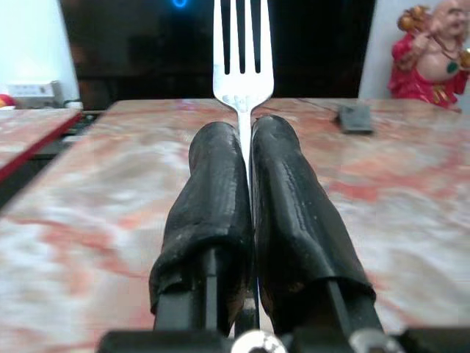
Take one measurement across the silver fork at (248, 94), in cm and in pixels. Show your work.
Actual span ≈ 2.1 cm
Endpoints: (214, 94), (271, 94)
Span in the image = 271 - 214 = 57 px
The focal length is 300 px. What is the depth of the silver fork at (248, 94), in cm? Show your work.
Depth = focal length * actual span / span in the image = 300 * 2.1 / 57 = 11.1 cm
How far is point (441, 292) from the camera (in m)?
0.24
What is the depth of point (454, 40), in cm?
109.8
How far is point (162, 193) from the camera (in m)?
0.38
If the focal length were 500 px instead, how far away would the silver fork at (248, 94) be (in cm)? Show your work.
Depth = focal length * actual span / span in the image = 500 * 2.1 / 57 = 18.4 cm
